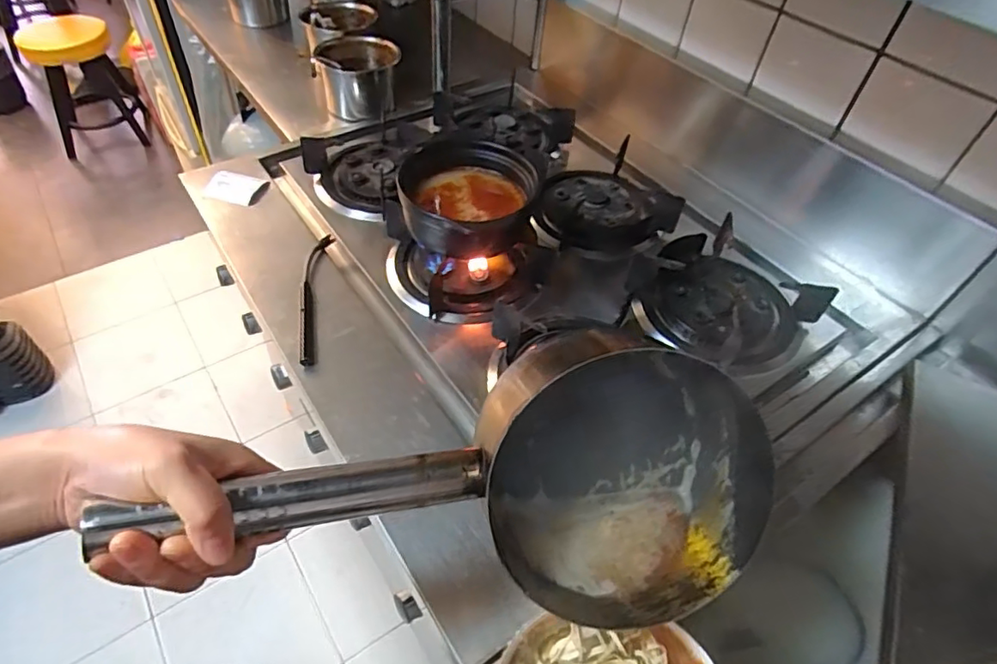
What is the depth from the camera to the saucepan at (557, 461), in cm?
35.8
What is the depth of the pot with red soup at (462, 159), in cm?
74.9
